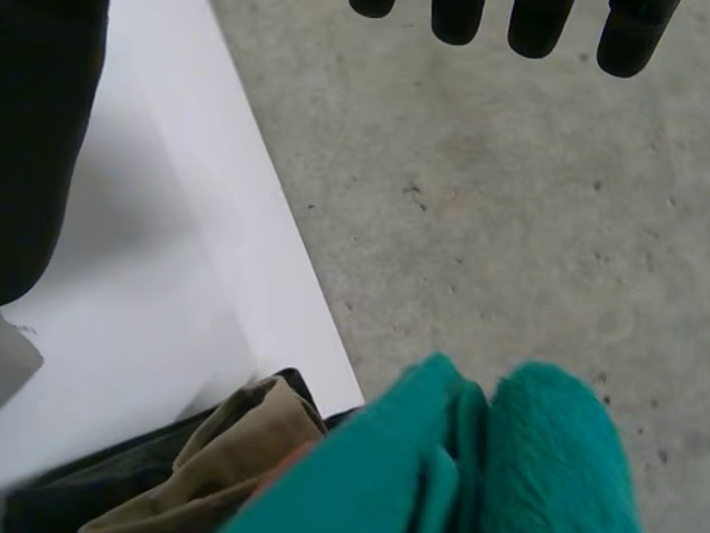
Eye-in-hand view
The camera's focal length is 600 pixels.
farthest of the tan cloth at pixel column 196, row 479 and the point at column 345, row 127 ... the point at column 345, row 127
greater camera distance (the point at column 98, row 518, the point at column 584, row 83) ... the point at column 584, row 83
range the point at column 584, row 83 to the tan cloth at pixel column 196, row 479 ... 40.5 cm
